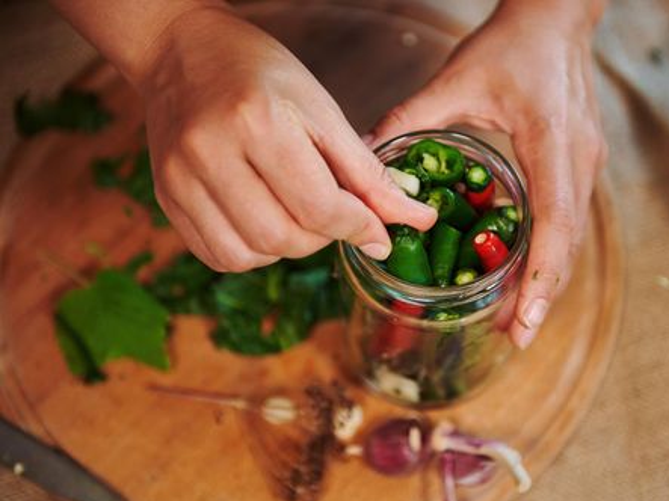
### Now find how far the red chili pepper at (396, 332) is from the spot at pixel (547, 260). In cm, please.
Between the spot at pixel (547, 260) and the red chili pepper at (396, 332), the distance is 8.7 cm.

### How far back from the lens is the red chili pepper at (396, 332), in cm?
The camera sees the red chili pepper at (396, 332) at a depth of 52.0 cm.

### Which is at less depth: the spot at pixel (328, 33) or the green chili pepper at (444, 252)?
Comparing how far the spot at pixel (328, 33) and the green chili pepper at (444, 252) are from the camera, the nearer is the green chili pepper at (444, 252).

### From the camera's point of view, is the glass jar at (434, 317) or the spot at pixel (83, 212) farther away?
Of the spot at pixel (83, 212) and the glass jar at (434, 317), the one farther from the camera is the spot at pixel (83, 212).

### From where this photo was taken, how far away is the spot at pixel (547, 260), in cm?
Along the camera's viewing axis, the spot at pixel (547, 260) is 47.6 cm out.

